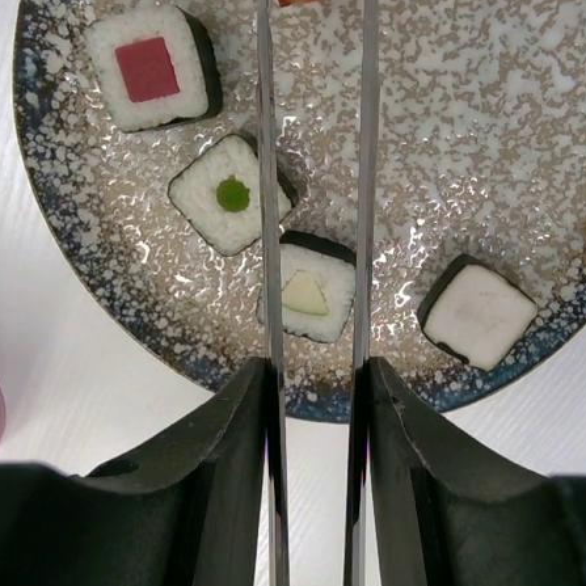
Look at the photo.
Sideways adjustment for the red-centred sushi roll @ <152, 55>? left by 6.4cm
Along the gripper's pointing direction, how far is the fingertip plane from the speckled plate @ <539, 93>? 12.0cm
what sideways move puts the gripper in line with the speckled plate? right by 9.0cm
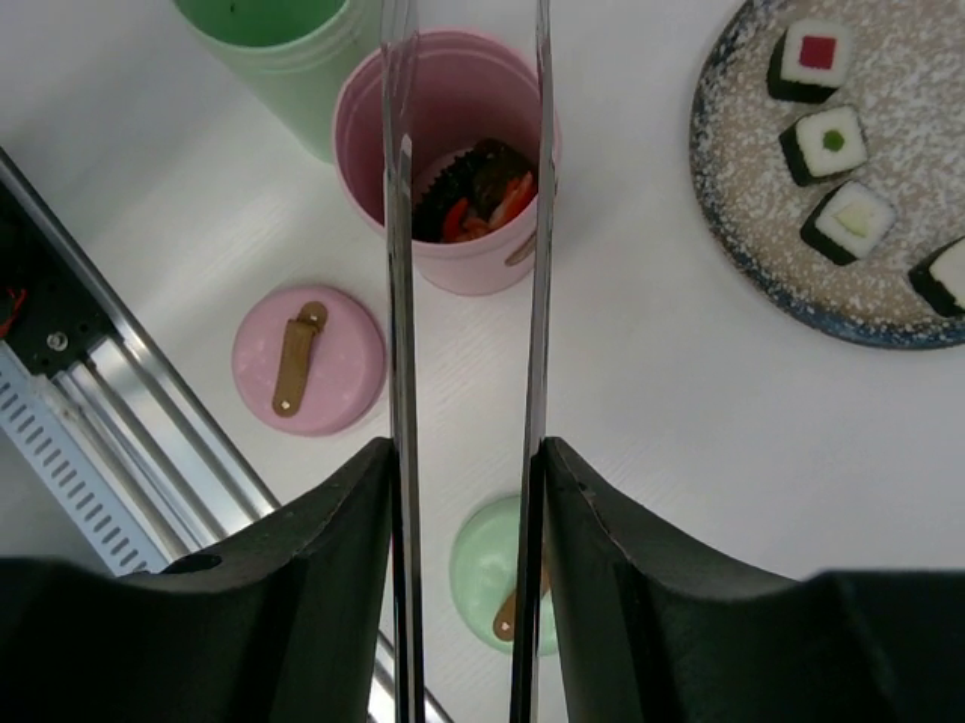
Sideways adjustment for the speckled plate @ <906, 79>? right by 28.8cm
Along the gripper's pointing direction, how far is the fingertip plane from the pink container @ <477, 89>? 24.5cm
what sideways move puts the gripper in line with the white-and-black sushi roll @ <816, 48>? right by 21.7cm
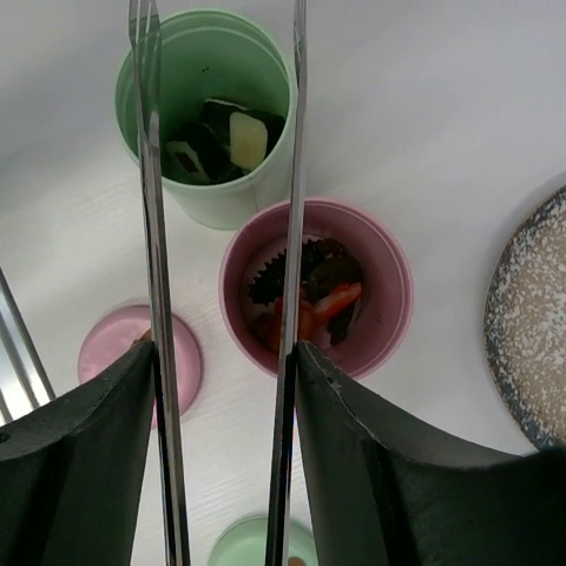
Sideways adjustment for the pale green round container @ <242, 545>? right by 0.9cm
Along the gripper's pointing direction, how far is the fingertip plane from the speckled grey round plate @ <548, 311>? 14.5cm
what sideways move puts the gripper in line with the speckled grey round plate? right by 26.2cm
